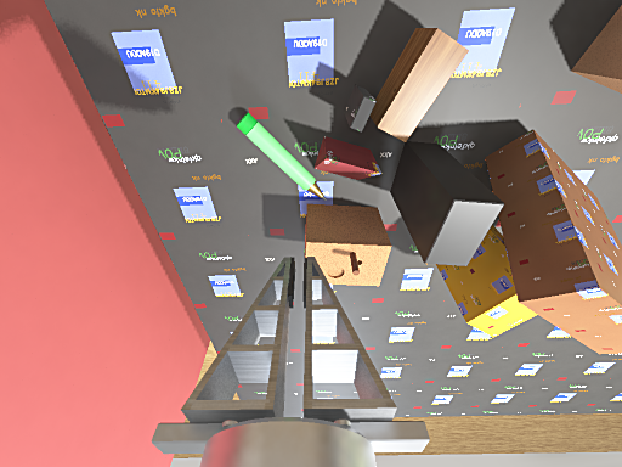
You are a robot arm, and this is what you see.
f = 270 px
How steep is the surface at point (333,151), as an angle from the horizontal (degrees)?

90

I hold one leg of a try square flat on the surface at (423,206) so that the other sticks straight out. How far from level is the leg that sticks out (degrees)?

0

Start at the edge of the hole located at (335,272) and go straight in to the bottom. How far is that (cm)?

0.3

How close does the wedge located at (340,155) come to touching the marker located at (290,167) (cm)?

0.8

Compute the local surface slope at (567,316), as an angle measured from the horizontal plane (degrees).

22

